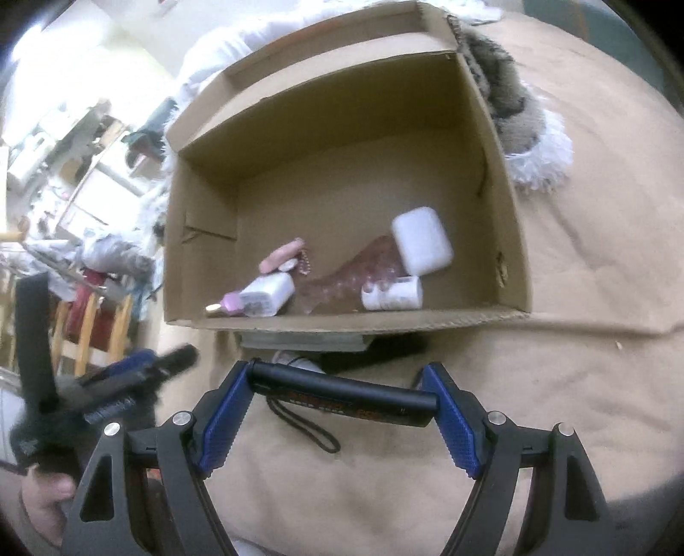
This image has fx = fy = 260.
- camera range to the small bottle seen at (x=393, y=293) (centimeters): 20.5
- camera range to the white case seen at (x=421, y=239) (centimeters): 20.2
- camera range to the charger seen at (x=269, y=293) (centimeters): 22.9
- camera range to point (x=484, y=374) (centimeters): 17.2
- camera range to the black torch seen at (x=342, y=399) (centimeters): 10.2
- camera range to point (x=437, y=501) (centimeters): 14.6
